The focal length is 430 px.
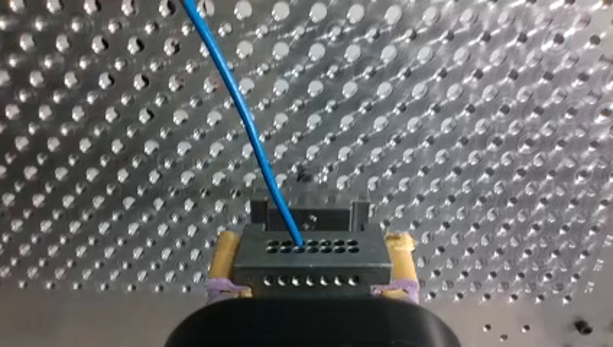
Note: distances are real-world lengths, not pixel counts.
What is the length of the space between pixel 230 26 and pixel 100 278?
0.205m

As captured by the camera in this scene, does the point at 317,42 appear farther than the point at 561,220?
No

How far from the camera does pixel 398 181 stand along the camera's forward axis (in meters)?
0.279

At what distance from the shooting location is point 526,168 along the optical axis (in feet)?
0.896

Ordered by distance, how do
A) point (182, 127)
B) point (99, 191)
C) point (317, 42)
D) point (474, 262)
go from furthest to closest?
point (474, 262)
point (99, 191)
point (182, 127)
point (317, 42)

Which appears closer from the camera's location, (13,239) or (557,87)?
(557,87)

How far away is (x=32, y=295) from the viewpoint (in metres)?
0.326

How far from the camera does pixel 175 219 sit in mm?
295

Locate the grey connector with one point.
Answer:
[311,263]

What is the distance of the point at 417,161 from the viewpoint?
27.2 centimetres

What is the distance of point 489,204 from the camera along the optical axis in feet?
0.938

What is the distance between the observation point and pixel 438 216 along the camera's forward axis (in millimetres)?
290

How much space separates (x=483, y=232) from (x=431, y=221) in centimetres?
3.7

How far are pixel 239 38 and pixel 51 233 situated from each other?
189mm

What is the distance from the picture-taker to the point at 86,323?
338 millimetres

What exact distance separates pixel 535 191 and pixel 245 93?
194 millimetres

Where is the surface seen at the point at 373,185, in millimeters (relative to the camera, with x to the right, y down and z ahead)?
(42, 0, 282)

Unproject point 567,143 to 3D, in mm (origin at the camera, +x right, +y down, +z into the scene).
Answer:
(157, -25, 265)
